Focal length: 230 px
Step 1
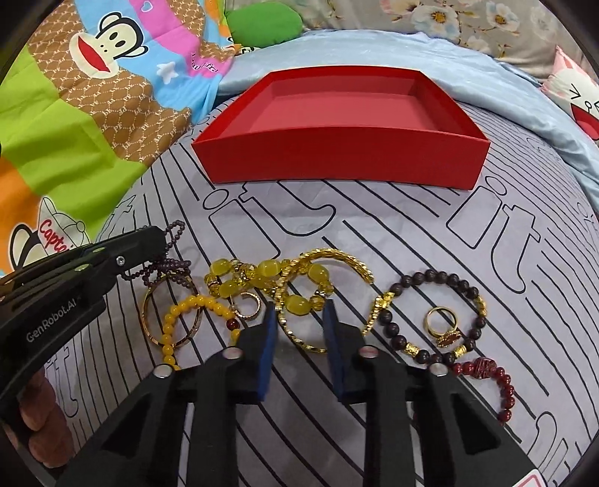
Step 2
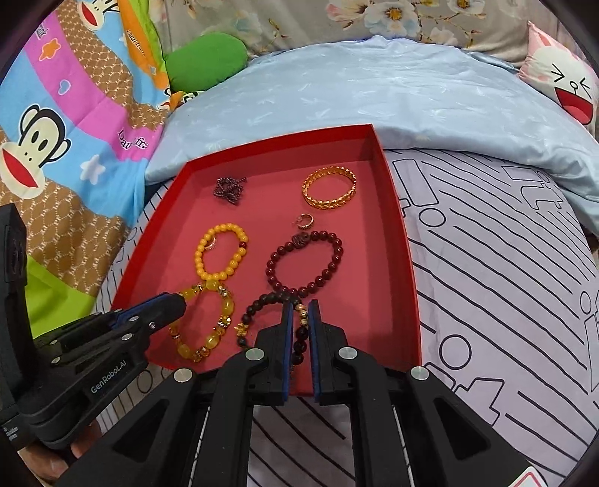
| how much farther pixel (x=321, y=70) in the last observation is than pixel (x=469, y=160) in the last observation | 22.3 cm |
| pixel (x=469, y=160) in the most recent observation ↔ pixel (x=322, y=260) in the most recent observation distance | 22.4 cm |
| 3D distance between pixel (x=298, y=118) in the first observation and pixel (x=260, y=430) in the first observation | 31.1 cm |
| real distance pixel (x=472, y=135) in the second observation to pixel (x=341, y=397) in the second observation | 30.3 cm |
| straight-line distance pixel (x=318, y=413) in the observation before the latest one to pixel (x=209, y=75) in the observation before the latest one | 62.0 cm |
